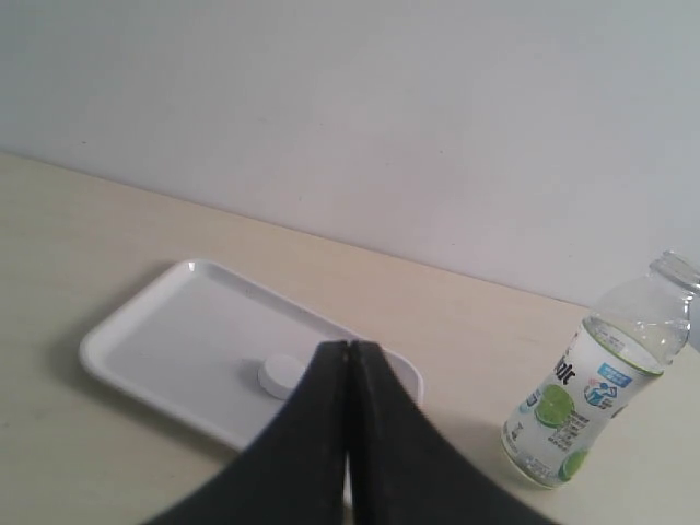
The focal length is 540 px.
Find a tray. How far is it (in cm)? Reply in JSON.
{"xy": [143, 333], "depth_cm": 42.6}
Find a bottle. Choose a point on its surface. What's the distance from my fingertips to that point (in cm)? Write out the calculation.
Where the fingertips would meet: pixel (355, 381), depth: about 12.0 cm
Bottle: pixel (597, 389), depth: about 41.8 cm
Forward = object depth - fingertip depth = 41.8 - 12.0 = 29.8 cm
Right of the fingertips: about 19.0 cm
Down from the fingertips: about 8.5 cm
Distance = sqrt(forward^2 + right^2 + down^2) = sqrt(29.8^2 + 19.0^2 + 8.5^2) = 36.3 cm
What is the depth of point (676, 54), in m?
0.67
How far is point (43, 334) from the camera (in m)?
0.39
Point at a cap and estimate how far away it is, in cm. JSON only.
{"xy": [279, 374], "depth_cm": 43.1}
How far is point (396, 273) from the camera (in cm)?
71.9
